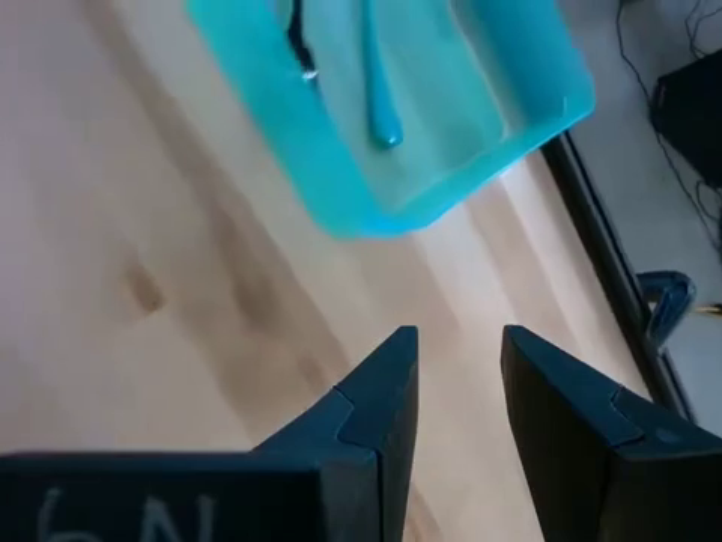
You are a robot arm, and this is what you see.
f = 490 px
What's the straight-line gap from fingertip to the teal handle? Answer: 20.0 cm.
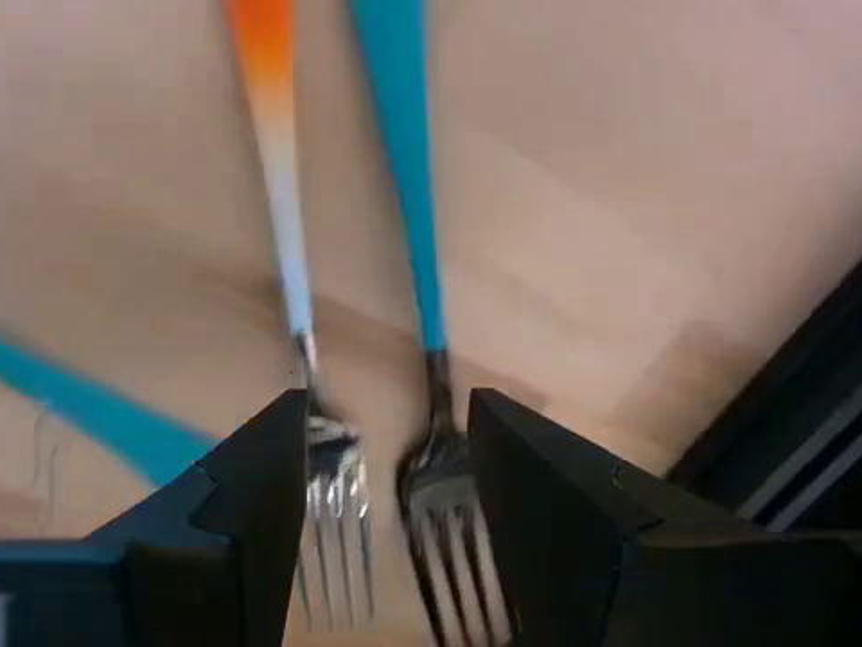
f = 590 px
What's the straight-line gap from fingertip to the fork near (347, 509)? Answer: 5.2 cm.
